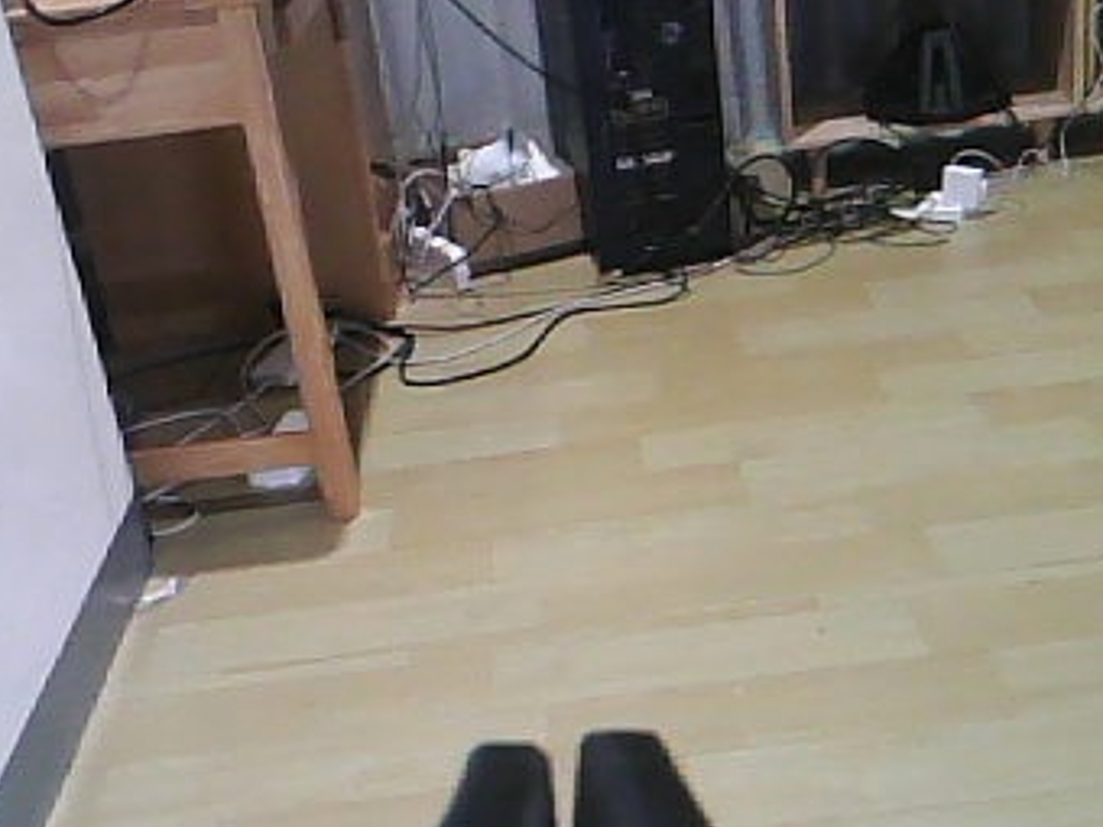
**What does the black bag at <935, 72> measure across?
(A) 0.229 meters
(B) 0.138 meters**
(A) 0.229 meters

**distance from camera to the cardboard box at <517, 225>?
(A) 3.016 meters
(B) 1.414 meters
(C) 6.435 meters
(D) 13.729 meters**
(A) 3.016 meters

